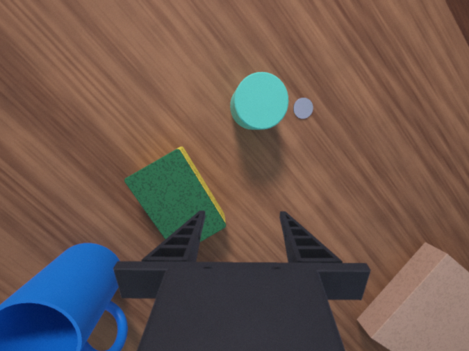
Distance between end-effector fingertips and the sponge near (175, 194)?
Around 9.3 cm

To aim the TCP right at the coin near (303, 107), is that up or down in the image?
Up

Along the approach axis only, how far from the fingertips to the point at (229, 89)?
Around 13.4 cm

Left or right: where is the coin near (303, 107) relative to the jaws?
Right

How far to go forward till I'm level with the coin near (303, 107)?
Around 13.7 cm

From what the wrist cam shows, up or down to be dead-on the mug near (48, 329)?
Down

